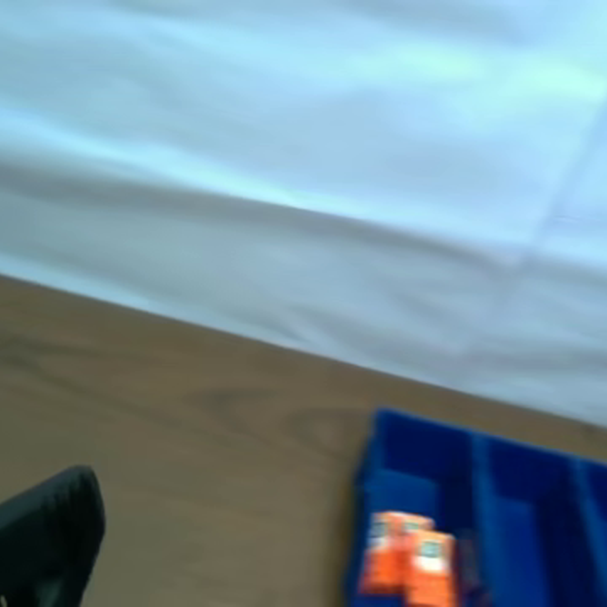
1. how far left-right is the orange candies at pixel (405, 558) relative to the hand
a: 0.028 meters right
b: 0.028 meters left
a: 0.028 meters right
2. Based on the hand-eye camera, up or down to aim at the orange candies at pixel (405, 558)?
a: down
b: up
a: down
